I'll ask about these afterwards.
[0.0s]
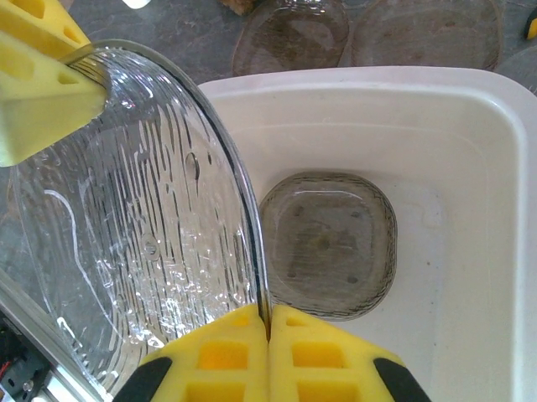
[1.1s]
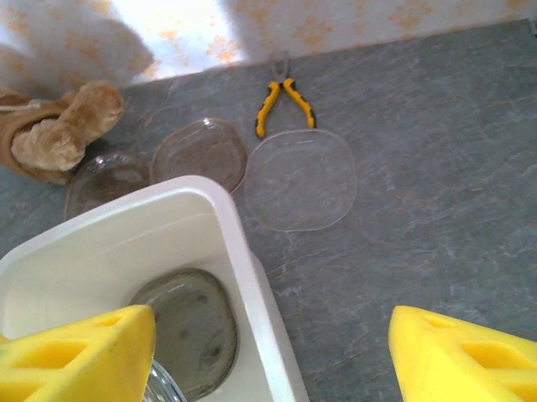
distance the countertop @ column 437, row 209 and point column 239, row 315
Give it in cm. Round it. 27 cm.
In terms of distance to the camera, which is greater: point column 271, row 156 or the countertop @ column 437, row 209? Point column 271, row 156.
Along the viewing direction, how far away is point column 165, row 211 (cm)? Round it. 29 cm.
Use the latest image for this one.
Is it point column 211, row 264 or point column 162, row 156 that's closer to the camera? Point column 211, row 264.
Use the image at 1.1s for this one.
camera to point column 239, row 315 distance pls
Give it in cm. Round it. 40 cm.
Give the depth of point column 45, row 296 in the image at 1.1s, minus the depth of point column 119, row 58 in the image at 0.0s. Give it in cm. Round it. 20 cm.
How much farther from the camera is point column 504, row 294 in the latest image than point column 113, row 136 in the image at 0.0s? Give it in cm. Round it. 21 cm.
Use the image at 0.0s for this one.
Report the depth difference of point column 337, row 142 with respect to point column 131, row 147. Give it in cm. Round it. 13 cm.
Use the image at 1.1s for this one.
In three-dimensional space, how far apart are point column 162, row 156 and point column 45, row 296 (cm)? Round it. 26 cm.
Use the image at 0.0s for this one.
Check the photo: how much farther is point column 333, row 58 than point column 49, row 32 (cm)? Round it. 28 cm.
